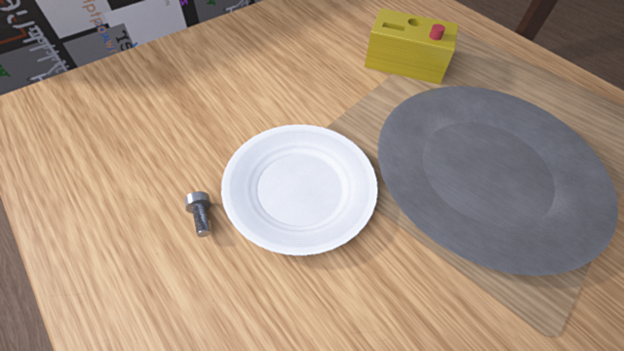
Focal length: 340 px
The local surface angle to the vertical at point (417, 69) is 0°.
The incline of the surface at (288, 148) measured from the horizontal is 28°.
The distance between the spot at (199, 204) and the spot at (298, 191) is 92 mm.
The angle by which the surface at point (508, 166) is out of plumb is 90°.
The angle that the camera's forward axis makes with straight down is 35°.
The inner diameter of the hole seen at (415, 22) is 18 mm.
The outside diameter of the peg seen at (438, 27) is 15 mm.
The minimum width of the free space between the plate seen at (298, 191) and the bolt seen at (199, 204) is 12 mm.
